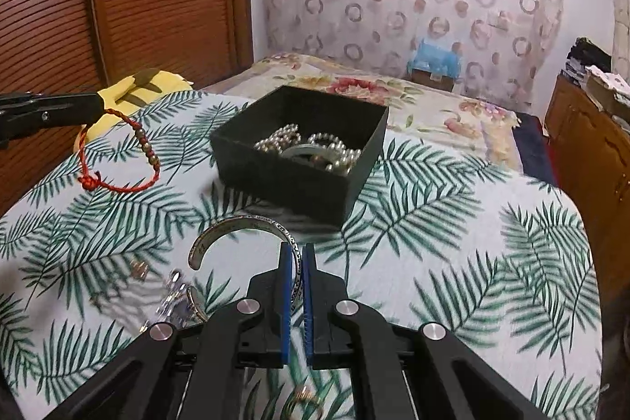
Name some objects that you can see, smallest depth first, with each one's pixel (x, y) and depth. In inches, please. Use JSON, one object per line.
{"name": "black box", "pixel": [330, 198], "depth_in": 8.0}
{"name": "yellow cushion", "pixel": [127, 95], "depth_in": 24.9}
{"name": "floral bed", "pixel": [481, 128], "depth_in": 36.9}

